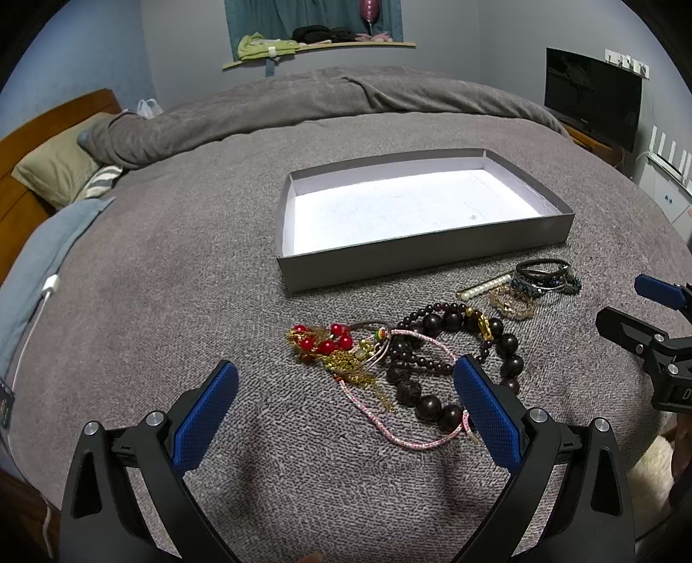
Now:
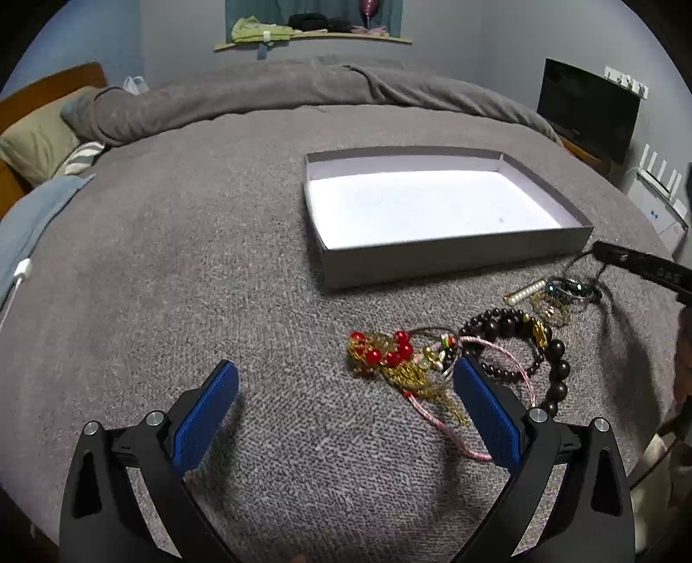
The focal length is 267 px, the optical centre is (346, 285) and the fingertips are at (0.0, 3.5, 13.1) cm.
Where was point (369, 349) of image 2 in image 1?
[303, 338]
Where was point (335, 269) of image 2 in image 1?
[292, 274]
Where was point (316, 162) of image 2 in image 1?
[300, 179]
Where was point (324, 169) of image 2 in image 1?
[308, 184]
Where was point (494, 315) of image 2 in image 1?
[436, 309]
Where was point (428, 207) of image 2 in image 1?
[399, 212]
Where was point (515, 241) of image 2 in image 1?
[475, 235]
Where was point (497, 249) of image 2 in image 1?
[454, 245]
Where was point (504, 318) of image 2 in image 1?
[448, 313]
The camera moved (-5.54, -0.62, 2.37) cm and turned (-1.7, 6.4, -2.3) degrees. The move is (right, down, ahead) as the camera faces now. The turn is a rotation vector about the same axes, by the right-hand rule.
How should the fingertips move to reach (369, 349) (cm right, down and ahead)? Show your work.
Same point in image 1: (303, 338)
Lens distortion: small
Without the rotation = (303, 338) rotated by (1.7, -6.4, 2.3) degrees = (270, 329)
Parallax in x = 270 - 369 = -99 px
Pixels from centre = 270 - 346 = -76 px
Depth = (focal length * move right - pixels from centre * move ahead) / parallax = (267 * (-5.54) - (-76) * 2.37) / (-99) = (-1479.18 - (-180.12)) / (-99) = -1299.06 / (-99) = 13.1 cm
Right of the camera = (x - centre x) * depth / focal length = (369 - 346) * 13.1 / 267 = 1.1 cm
Down from the camera = (y - centre y) * depth / focal length = (349 - 285) * 13.1 / 267 = 3.1 cm
Offset = (right, down, depth) - fingertips = (1.1, 3.1, 13.1) - (0.0, 3.5, 13.1) = (1.1, -0.4, 0.0) cm
Between the fingers? yes
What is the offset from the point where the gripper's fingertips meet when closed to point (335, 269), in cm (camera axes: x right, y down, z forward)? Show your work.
Same point in image 1: (292, 274)
Lens distortion: small
Without the rotation = (292, 274) rotated by (1.7, -6.4, 2.3) degrees = (261, 263)
Parallax in x = 261 - 335 = -74 px
Pixels from centre = 261 - 346 = -85 px
Depth = (focal length * move right - pixels from centre * move ahead) / parallax = (267 * (-5.54) - (-85) * 2.37) / (-74) = (-1479.18 - (-201.45)) / (-74) = -1277.73 / (-74) = 17.3 cm
Right of the camera = (x - centre x) * depth / focal length = (335 - 346) * 17.3 / 267 = -0.7 cm
Down from the camera = (y - centre y) * depth / focal length = (269 - 285) * 17.3 / 267 = -1.0 cm
Offset = (right, down, depth) - fingertips = (-0.7, -1.0, 17.3) - (0.0, 3.5, 13.1) = (-0.7, -4.5, 4.2) cm
Between the fingers? no
